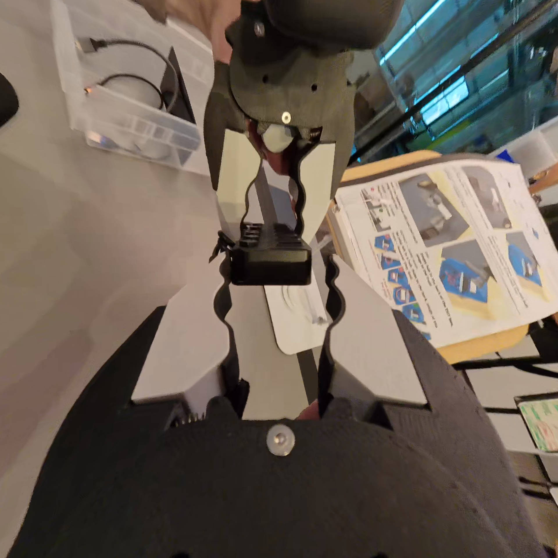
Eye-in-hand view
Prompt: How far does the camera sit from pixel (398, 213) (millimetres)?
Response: 382 mm.

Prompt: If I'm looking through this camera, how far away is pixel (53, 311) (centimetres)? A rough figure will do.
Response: 25 cm.

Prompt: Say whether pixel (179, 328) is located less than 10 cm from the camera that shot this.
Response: Yes.

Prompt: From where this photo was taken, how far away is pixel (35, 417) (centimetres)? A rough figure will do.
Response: 21 cm.

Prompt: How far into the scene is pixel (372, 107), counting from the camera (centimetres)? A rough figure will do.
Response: 437 cm.

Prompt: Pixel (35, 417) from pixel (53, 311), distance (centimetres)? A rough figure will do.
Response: 10 cm.

